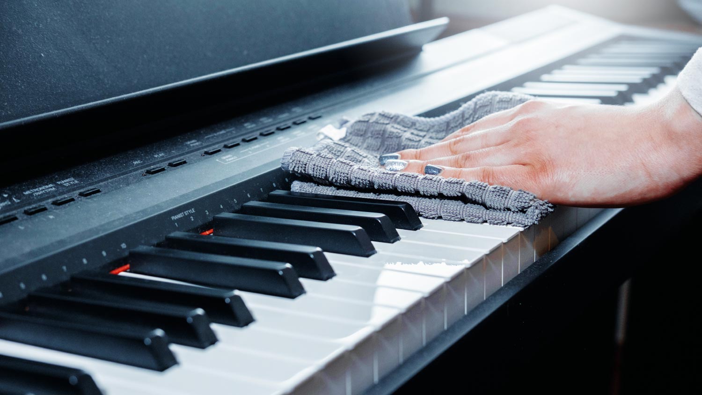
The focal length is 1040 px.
### Quick check: the black piano key at pixel <126, 316> wider than 0.9 in?
No

